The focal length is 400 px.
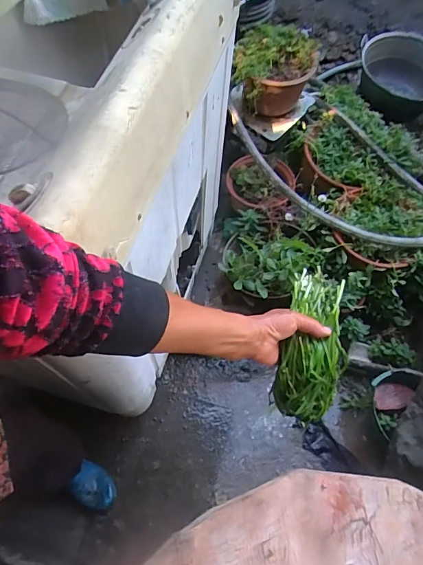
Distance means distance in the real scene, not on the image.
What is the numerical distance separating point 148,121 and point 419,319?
1.124 m

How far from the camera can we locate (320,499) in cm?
50.1

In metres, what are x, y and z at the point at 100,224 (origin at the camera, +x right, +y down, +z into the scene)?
(-0.125, -0.065, 0.448)

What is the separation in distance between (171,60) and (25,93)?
184mm

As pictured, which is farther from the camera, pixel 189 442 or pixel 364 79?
pixel 364 79

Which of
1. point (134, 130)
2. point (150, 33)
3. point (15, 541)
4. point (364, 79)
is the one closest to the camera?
point (134, 130)

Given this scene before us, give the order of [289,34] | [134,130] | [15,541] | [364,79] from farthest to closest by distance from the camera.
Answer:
[364,79], [289,34], [15,541], [134,130]

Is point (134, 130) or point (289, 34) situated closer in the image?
point (134, 130)

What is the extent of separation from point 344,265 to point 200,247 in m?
0.444

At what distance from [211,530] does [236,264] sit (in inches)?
32.02

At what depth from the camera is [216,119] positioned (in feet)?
2.767

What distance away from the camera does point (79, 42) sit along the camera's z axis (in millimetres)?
886

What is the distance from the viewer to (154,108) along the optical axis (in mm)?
486

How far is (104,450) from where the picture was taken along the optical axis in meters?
1.128

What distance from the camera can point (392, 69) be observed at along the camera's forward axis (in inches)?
61.92

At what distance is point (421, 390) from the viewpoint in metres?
1.042

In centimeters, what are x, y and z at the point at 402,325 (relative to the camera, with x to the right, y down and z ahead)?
(62.1, 14.0, 129.3)

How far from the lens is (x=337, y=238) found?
3.960 ft

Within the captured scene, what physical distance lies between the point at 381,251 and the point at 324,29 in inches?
46.07

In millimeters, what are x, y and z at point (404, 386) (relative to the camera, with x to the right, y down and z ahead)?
(551, 297, 1131)

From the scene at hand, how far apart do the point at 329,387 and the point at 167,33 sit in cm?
49.2

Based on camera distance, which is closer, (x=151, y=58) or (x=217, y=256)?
(x=151, y=58)

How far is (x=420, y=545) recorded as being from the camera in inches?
18.96
